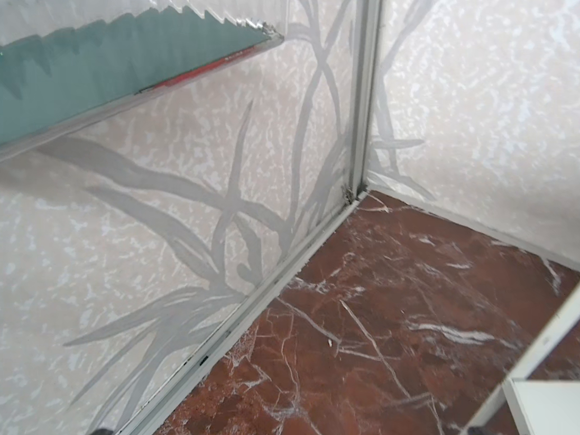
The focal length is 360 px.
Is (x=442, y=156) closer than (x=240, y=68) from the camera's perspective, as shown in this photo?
No

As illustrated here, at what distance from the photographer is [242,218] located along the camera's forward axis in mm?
478

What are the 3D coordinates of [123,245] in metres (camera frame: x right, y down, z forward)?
(-0.161, 0.027, 0.344)

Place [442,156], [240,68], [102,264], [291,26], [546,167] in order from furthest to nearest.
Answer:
[442,156] → [546,167] → [291,26] → [240,68] → [102,264]

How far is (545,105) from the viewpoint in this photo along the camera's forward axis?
462 millimetres

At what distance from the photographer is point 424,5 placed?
19.23 inches

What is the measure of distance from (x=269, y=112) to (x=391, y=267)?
0.868ft

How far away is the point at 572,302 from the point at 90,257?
35.2cm

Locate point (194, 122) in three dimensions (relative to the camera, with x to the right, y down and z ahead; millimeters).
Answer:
(-96, -87, 363)

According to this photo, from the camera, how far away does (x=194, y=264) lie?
43.1 centimetres

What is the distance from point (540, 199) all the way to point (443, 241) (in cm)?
14.3

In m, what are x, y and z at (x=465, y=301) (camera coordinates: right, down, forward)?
(0.232, 0.106, 0.467)

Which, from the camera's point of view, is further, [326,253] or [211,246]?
[326,253]

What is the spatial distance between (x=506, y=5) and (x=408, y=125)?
0.19 m

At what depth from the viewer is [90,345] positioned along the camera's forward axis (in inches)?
13.75

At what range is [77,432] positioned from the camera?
369mm

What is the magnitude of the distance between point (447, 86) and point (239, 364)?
1.492 feet

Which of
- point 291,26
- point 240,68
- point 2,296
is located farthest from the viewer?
point 291,26

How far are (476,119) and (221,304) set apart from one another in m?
0.44

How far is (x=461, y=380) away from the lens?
39.2 centimetres

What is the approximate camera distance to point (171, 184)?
36.5cm

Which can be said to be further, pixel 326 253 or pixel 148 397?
pixel 326 253

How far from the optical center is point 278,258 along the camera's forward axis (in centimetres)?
58.7
